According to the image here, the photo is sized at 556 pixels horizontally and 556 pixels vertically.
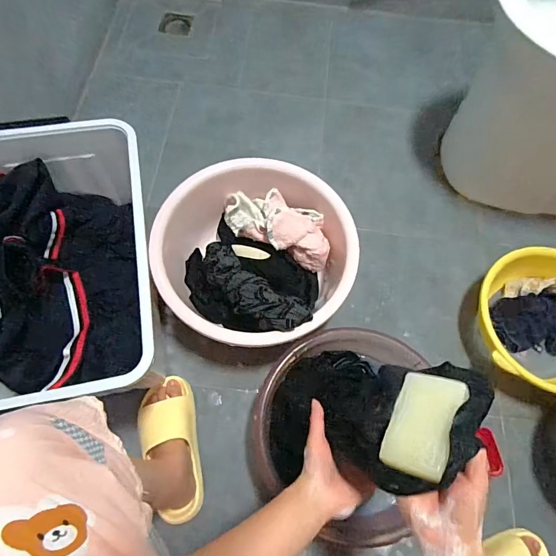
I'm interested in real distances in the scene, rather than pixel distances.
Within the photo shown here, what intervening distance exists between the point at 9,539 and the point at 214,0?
135.9 cm

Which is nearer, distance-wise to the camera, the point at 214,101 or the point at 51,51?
the point at 51,51

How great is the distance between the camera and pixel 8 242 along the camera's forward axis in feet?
2.14

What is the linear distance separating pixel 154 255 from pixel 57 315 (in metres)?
0.23

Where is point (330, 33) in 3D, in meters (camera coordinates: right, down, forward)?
(0.150, -0.700, 1.118)

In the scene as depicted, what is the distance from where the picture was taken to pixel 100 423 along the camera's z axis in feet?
1.39

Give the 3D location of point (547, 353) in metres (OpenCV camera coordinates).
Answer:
(0.568, 0.161, 0.804)

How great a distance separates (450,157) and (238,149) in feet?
1.75

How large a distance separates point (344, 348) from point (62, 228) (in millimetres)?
577

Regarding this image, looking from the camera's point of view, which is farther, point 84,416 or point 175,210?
point 175,210

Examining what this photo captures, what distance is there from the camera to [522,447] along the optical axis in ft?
2.41

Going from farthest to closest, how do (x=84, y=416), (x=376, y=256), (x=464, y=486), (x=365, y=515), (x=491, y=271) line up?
(x=376, y=256) → (x=491, y=271) → (x=365, y=515) → (x=84, y=416) → (x=464, y=486)

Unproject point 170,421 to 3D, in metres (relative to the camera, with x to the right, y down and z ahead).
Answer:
(-0.191, 0.257, 0.672)

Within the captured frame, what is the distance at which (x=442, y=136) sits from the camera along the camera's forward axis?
101.4 cm

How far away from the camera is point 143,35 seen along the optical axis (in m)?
1.11

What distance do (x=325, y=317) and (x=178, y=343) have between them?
1.023 feet

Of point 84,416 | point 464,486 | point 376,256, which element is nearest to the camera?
point 464,486

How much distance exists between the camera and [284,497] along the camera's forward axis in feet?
1.36

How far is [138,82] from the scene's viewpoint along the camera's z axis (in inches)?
40.16

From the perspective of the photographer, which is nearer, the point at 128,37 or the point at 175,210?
the point at 175,210

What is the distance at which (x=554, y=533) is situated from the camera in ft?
2.24

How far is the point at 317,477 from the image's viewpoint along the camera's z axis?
17.07 inches

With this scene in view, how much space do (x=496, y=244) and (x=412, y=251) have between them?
195mm
